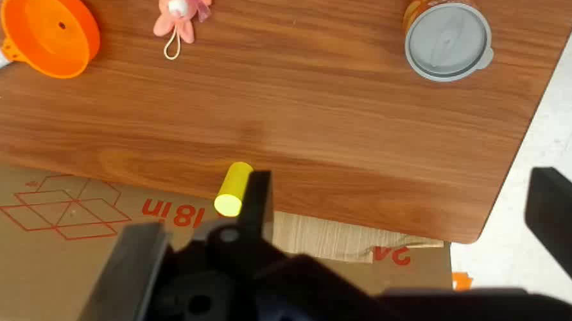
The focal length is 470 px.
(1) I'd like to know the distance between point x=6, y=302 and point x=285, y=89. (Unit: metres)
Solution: 0.364
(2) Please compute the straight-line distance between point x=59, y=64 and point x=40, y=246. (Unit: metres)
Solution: 0.213
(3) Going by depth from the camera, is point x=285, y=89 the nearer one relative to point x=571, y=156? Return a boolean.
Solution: True
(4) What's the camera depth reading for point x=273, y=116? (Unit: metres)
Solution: 0.500
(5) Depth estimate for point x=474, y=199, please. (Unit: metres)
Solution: 0.514
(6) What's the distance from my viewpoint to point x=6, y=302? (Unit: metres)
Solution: 0.519
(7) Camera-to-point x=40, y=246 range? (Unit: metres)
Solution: 0.562
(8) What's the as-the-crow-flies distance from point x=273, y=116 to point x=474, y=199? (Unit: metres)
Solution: 0.241
